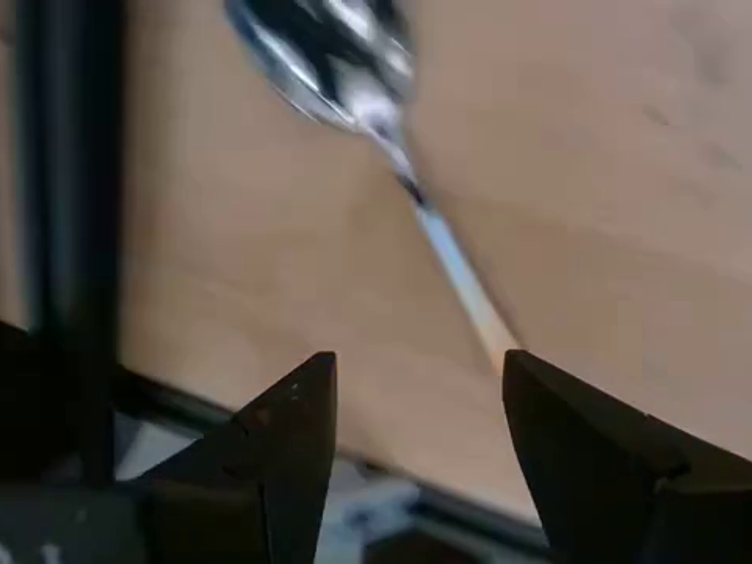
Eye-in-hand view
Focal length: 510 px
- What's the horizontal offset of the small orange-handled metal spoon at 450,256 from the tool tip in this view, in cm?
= right: 1.0
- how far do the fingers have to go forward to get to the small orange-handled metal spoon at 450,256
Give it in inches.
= 1.1
